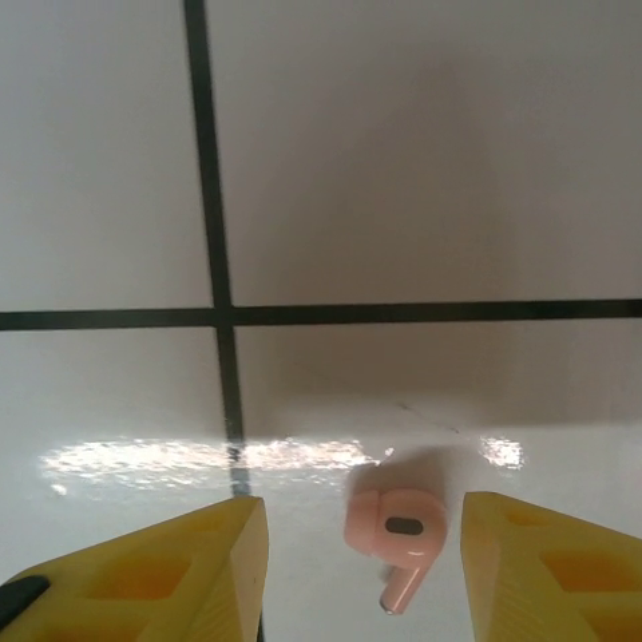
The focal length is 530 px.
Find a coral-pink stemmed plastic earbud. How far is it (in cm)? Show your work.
Location: (399, 527)
Opposite edges: (360, 551), (440, 551)
Apparent size = 440 − 360 = 80 px
Physical size ≈ 1.7 cm
Distance from the camera = focal length × physical size / apparent size = 530 × 1.7 / 80 = 11.3 cm
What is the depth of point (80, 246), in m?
0.10
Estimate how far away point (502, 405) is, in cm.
10.9
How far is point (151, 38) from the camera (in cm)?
8.8
